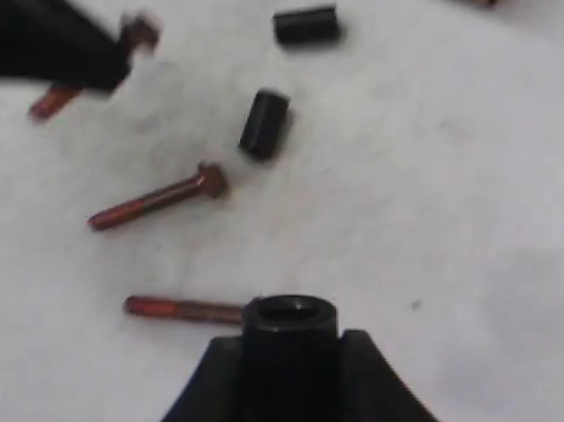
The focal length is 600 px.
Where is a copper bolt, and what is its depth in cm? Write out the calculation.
Position in the image: (211, 183)
Edges: (101, 211), (224, 175)
Apparent size = √((224 − 101)² + (211 − 175)²) = 128 px
True size ≈ 6.0 cm
Depth = focal length × true size ÷ apparent size = 600 × 6.0 ÷ 128 = 28.1 cm
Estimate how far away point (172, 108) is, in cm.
28.4
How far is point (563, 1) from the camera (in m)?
0.26
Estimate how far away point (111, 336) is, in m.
0.27
